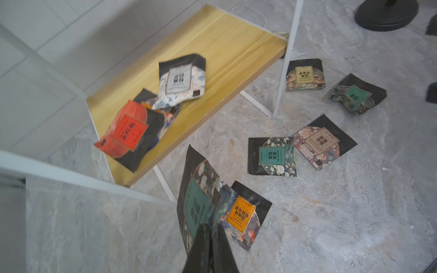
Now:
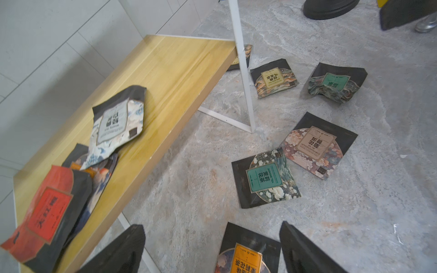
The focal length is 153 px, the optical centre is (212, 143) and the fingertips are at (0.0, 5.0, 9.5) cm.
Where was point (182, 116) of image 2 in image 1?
[232, 91]
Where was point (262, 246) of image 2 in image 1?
[257, 202]
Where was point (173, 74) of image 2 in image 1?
[229, 53]
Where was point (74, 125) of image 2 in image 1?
[138, 72]
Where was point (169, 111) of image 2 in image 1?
[222, 84]
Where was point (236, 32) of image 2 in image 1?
[292, 29]
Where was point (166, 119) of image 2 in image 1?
[219, 90]
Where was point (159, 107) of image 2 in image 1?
[215, 78]
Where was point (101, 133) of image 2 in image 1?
[169, 86]
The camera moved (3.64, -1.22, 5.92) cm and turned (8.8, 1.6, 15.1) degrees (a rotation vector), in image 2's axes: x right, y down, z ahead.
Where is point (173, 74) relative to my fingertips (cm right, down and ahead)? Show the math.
In image 1: (229, 53)
Lens distortion: small, but non-square pixels can throw off triangulation
Estimated depth ≈ 17.2 cm
Right of the camera ≈ -4.4 cm
Down from the camera ≈ -7.2 cm
From the fingertips = (right, down, depth) - fingertips = (-4.4, -7.2, 17.2) - (0.0, 5.0, 9.5) = (-4.4, -12.2, 7.7) cm
Between the fingers? no
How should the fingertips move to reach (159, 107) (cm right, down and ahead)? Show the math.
In image 1: (215, 78)
Lens distortion: small
With the camera's turn undone = (215, 78) rotated by (-8.8, -1.6, -15.1) degrees = (198, 106)
Disparity in x = 198 - 159 = 39 px
Pixels from centre = 198 - 212 = -14 px
Depth = (focal length · move right - pixels from centre · move ahead) / disparity = (153 · 3.64 - (-14) · 5.92) / 39 = (556.92 - (-82.88)) / 39 = 639.8 / 39 = 16.4 cm
Right of the camera ≈ -5.7 cm
Down from the camera ≈ -3.6 cm
From the fingertips = (right, down, depth) - fingertips = (-5.7, -3.6, 16.4) - (0.0, 5.0, 9.5) = (-5.7, -8.6, 6.9) cm
Between the fingers? no
